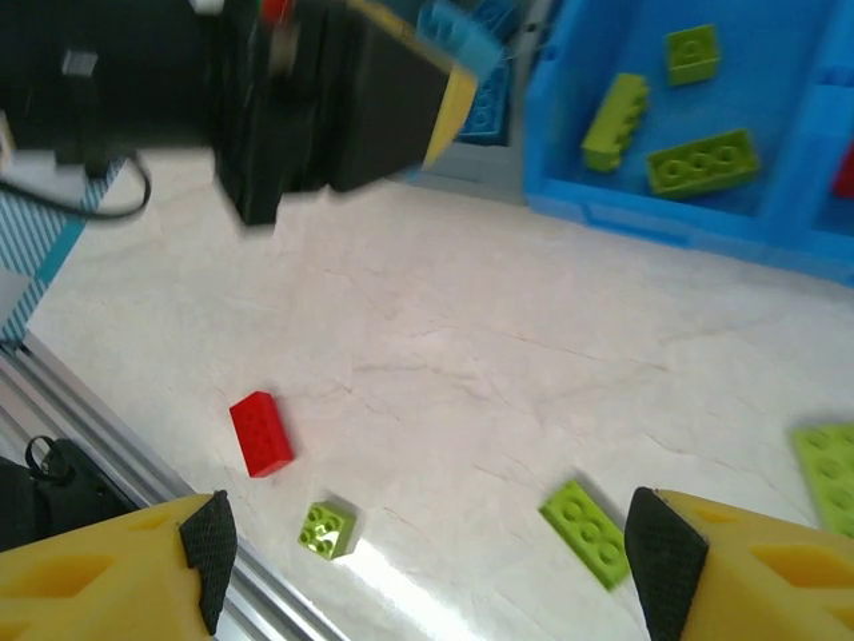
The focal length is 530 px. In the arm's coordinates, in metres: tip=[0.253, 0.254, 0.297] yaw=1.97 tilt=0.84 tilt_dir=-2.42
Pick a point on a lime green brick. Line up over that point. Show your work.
Lime green brick: at (579, 521)
Where the gripper would land: (568, 502)
Error right in the picture ≈ 0.005 m
Error up in the picture ≈ -0.011 m
Picture right, in the arm's axes = (cos(yaw), sin(yaw)) = (cos(1.97), sin(1.97)) = (-0.389, 0.921)
Picture up, in the arm's axes = (-sin(yaw), cos(yaw)) = (-0.921, -0.389)
Move = error right · picture right + error up · picture up = 0.005 · (-0.389, 0.921) + (-0.011) · (-0.921, -0.389) = (0.008, 0.009) m
Goal = tip + move = (0.253, 0.254) + (0.008, 0.009) = (0.261, 0.263) m
Distance to move = √(0.008² + 0.009²) = 0.012 m
Lined up before the move (within 0.02 m)? 0.012 < 0.02, so yes
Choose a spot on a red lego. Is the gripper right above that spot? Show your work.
Red lego: at (259, 428)
Where the gripper would land: (568, 502)
Error right in the picture ≈ -0.240 m
Error up in the picture ≈ 0.060 m
Picture right, in the arm's axes = (cos(yaw), sin(yaw)) = (cos(1.97), sin(1.97)) = (-0.389, 0.921)
Picture up, in the arm's axes = (-sin(yaw), cos(yaw)) = (-0.921, -0.389)
Move = error right · picture right + error up · picture up = -0.240 · (-0.389, 0.921) + 0.060 · (-0.921, -0.389) = (0.038, -0.244) m
Goal = tip + move = (0.253, 0.254) + (0.038, -0.244) = (0.291, 0.010) m
Distance to move = √(0.038² + (-0.244)²) = 0.247 m
Lined up (within 0.02 m)? 0.247 ≥ 0.02, so no
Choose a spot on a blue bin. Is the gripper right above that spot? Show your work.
Blue bin: at (781, 86)
Where the gripper would land: (568, 502)
Error right in the picture ≈ 0.171 m
Error up in the picture ≈ 0.275 m
Picture right, in the arm's axes = (cos(yaw), sin(yaw)) = (cos(1.97), sin(1.97)) = (-0.389, 0.921)
Picture up, in the arm's axes = (-sin(yaw), cos(yaw)) = (-0.921, -0.389)
Move = error right · picture right + error up · picture up = 0.171 · (-0.389, 0.921) + 0.275 · (-0.921, -0.389) = (-0.320, 0.051) m
Goal = tip + move = (0.253, 0.254) + (-0.320, 0.051) = (-0.067, 0.305) m
Distance to move = √((-0.320)² + 0.051²) = 0.324 m
Lined up (within 0.02 m)? 0.324 ≥ 0.02, so no
